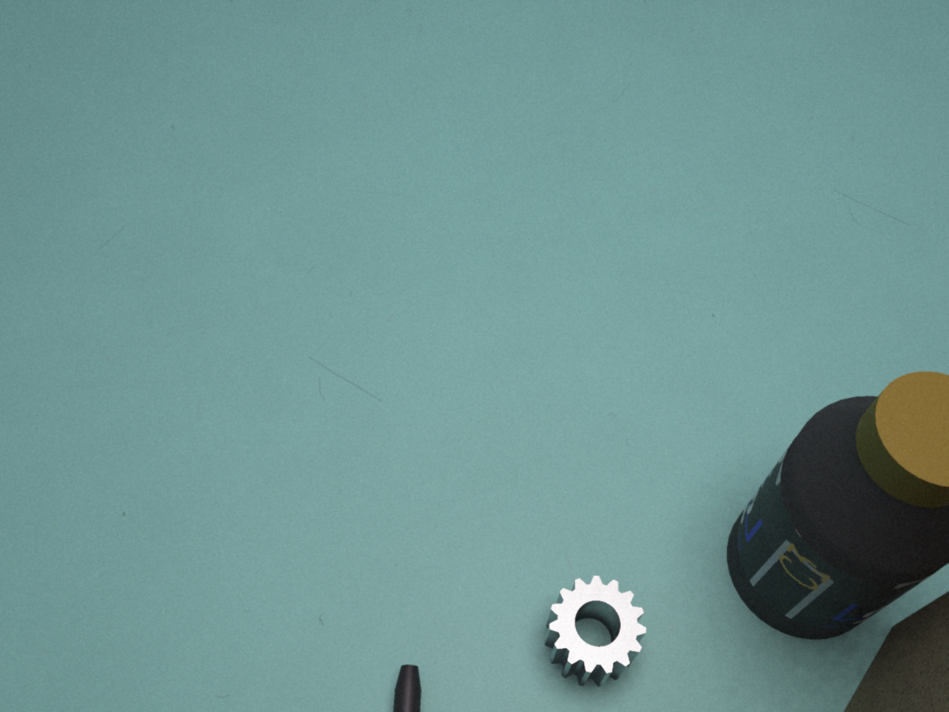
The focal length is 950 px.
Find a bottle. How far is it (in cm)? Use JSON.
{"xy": [849, 512], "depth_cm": 23.7}
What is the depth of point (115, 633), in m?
0.30
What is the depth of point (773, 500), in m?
0.27
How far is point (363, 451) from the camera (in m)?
0.33
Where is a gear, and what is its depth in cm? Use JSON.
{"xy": [603, 611], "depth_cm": 29.4}
